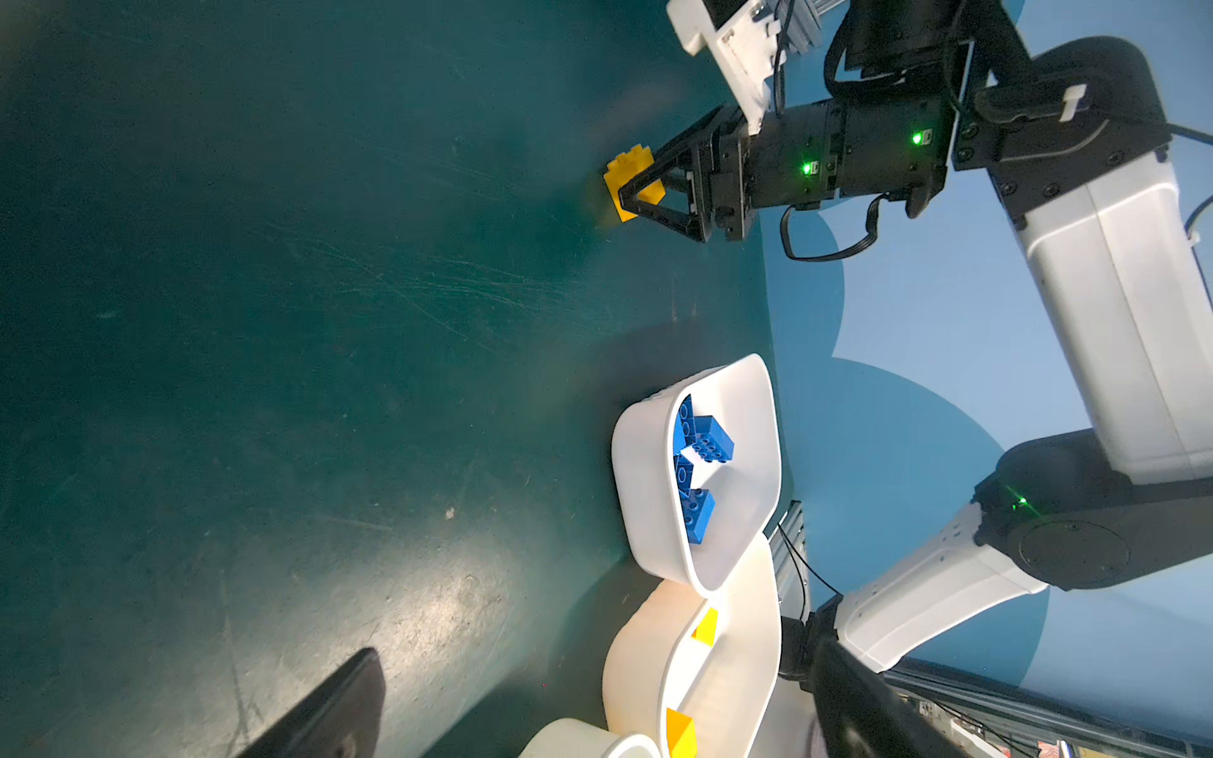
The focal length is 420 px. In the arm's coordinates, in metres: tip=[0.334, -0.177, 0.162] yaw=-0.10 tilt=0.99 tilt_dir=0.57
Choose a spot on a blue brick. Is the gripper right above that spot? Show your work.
Blue brick: pixel (697, 503)
Spot straight below the gripper: (333, 556)
Offset right in the picture ≈ 0.296 m
Offset up in the picture ≈ -0.003 m
Picture right, in the arm's axes = (cos(yaw), sin(yaw)) = (cos(-0.10), sin(-0.10)) = (0.995, -0.100)
Picture up, in the arm's axes = (-sin(yaw), cos(yaw)) = (0.100, 0.995)
Move = offset right × picture right + offset up × picture up = 0.296 × (0.995, -0.100) + (-0.003) × (0.100, 0.995) = (0.294, -0.033) m
Goal = tip + move = (0.334, -0.177) + (0.294, -0.033) = (0.628, -0.210) m
Length of the move = √(0.294² + (-0.033)²) = 0.296 m
Lined up (within 0.02 m)? 0.296 ≥ 0.02, so no
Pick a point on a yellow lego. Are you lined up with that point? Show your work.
Yellow lego: pixel (629, 162)
Spot straight below the gripper: (333, 556)
Offset right in the picture ≈ 0.194 m
Offset up in the picture ≈ 0.260 m
Picture right, in the arm's axes = (cos(yaw), sin(yaw)) = (cos(-0.10), sin(-0.10)) = (0.995, -0.100)
Picture up, in the arm's axes = (-sin(yaw), cos(yaw)) = (0.100, 0.995)
Move = offset right × picture right + offset up × picture up = 0.194 × (0.995, -0.100) + 0.260 × (0.100, 0.995) = (0.219, 0.239) m
Goal = tip + move = (0.334, -0.177) + (0.219, 0.239) = (0.553, 0.062) m
Length of the move = √(0.219² + 0.239²) = 0.324 m
Lined up (within 0.02 m)? 0.324 ≥ 0.02, so no
